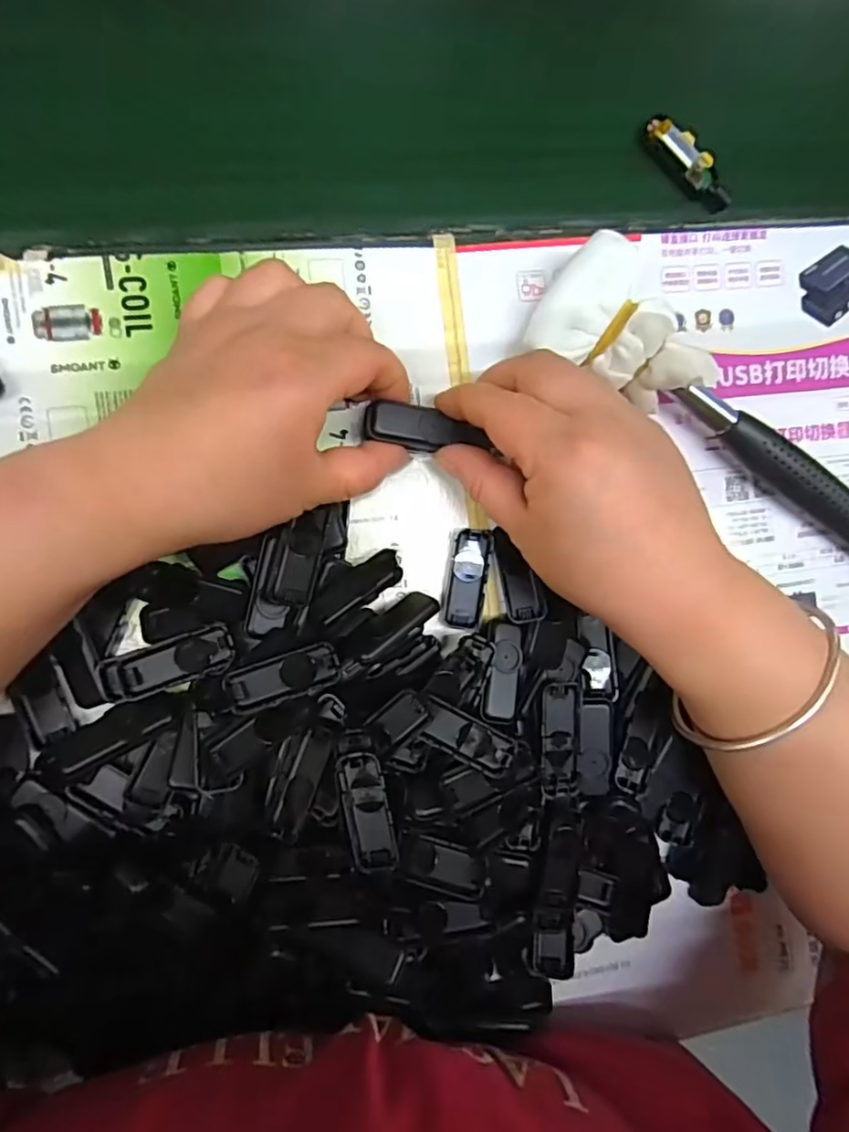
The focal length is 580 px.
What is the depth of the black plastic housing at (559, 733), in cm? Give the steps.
Opposite edges: (559, 684), (559, 798)
Physical span ≈ 5.1 cm
Apparent span = 798 - 684 = 114 px
Depth = focal length × physical span / apparent span = 580 × 5.1 / 114 = 25.9 cm
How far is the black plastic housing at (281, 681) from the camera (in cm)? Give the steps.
Opposite edges: (227, 696), (338, 660)
Physical span ≈ 4.9 cm
Apparent span = √((338 - 227)² + (696 - 660)²) = 117 px
Depth = focal length × physical span / apparent span = 580 × 4.9 / 117 = 24.3 cm
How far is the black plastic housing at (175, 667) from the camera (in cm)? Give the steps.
Opposite edges: (103, 686), (232, 641)
Physical span ≈ 5.6 cm
Apparent span = √((232 - 103)² + (686 - 641)²) = 137 px
Depth = focal length × physical span / apparent span = 580 × 5.6 / 137 = 23.7 cm
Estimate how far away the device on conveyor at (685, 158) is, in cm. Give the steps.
Opposite edges: (649, 119), (727, 208)
Physical span ≈ 6.1 cm
Apparent span = √((727 - 649)² + (208 - 119)²) = 118 px
Depth = focal length × physical span / apparent span = 580 × 6.1 / 118 = 30.0 cm
